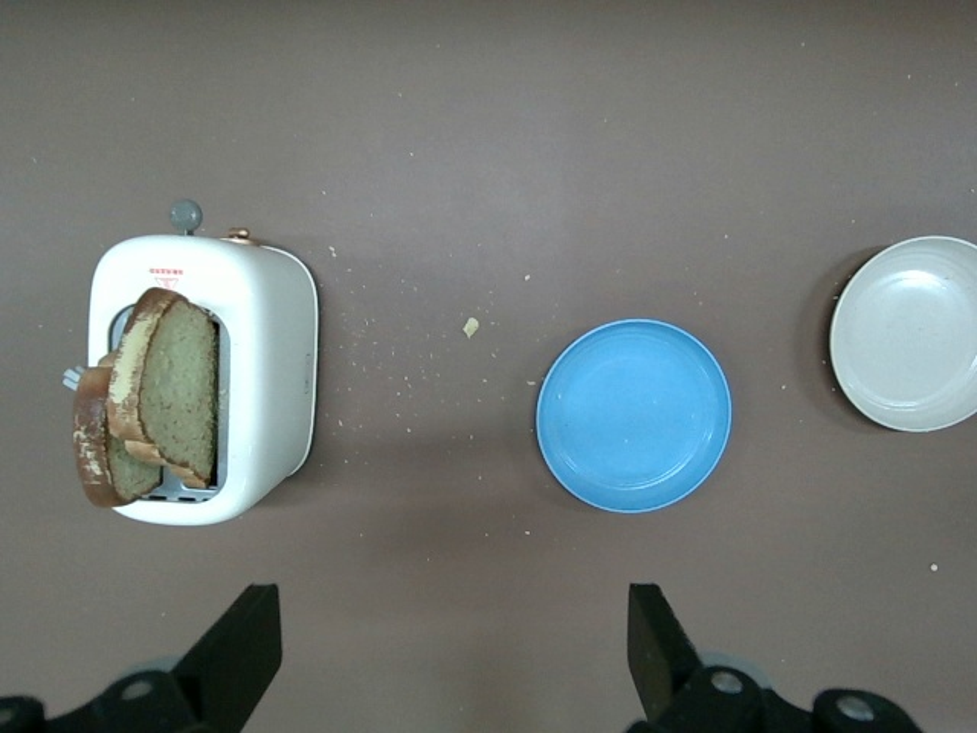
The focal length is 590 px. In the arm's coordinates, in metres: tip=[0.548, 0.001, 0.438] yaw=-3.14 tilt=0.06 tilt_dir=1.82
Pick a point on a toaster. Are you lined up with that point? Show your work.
Toaster: pixel (255, 289)
Where the gripper would land: (477, 368)
Offset right in the image ≈ -0.164 m
Offset up in the image ≈ 0.084 m
Image right, in the arm's axes = (cos(yaw), sin(yaw)) = (cos(-3.14), sin(-3.14)) = (-1.000, -0.002)
Image up, in the arm's axes = (-sin(yaw), cos(yaw)) = (0.002, -1.000)
Move = offset right × image right + offset up × image up = -0.164 × (-1.000, -0.002) + 0.084 × (0.002, -1.000) = (0.164, -0.084) m
Target = tip + move = (0.548, 0.001) + (0.164, -0.084) = (0.712, -0.083) m
Distance to move = √(0.164² + (-0.084)²) = 0.184 m
Lined up (within 0.02 m)? 0.184 ≥ 0.02, so no
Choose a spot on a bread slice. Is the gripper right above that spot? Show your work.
Bread slice: pixel (161, 403)
Where the gripper would land: (477, 368)
Offset right in the image ≈ -0.199 m
Offset up in the image ≈ 0.013 m (measured in the arm's xy plane; from this camera angle, the point appears below the landing spot)
Image right, in the arm's axes = (cos(yaw), sin(yaw)) = (cos(-3.14), sin(-3.14)) = (-1.000, -0.002)
Image up, in the arm's axes = (-sin(yaw), cos(yaw)) = (0.002, -1.000)
Move = offset right × image right + offset up × image up = -0.199 × (-1.000, -0.002) + 0.013 × (0.002, -1.000) = (0.199, -0.013) m
Target = tip + move = (0.548, 0.001) + (0.199, -0.013) = (0.747, -0.012) m
Distance to move = √(0.199² + (-0.013)²) = 0.199 m
Lined up (within 0.02 m)? 0.199 ≥ 0.02, so no
